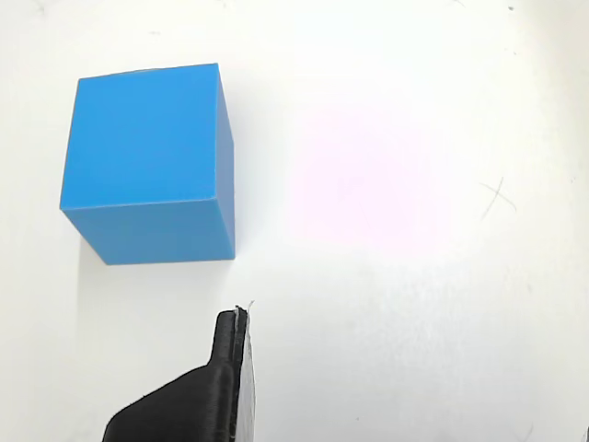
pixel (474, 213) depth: 0.232 m
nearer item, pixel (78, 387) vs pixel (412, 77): pixel (78, 387)
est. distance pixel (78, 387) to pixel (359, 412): 0.098 m
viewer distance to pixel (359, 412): 0.202 m
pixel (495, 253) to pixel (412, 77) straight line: 0.082 m
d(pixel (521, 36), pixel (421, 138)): 0.080 m
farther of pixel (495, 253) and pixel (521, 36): pixel (521, 36)
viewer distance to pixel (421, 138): 0.244 m
